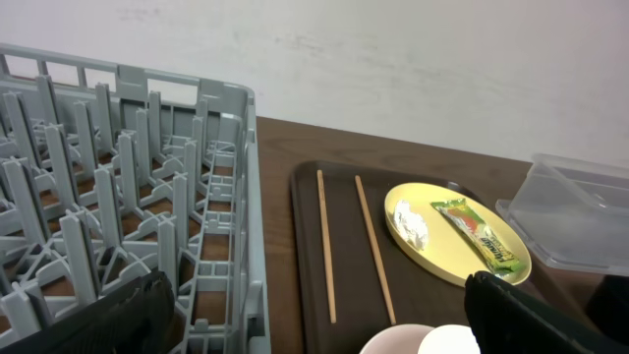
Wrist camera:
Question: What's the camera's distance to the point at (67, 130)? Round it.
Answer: ~39 centimetres

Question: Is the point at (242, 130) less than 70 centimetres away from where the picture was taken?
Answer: yep

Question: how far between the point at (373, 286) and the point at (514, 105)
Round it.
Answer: ~55 centimetres

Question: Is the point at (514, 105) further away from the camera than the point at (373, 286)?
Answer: yep

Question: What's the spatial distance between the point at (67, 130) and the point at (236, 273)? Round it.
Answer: ~33 centimetres

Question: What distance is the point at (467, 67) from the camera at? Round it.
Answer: ~59 centimetres

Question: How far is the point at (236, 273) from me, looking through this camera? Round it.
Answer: ~23 centimetres

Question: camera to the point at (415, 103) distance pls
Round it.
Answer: ~62 centimetres

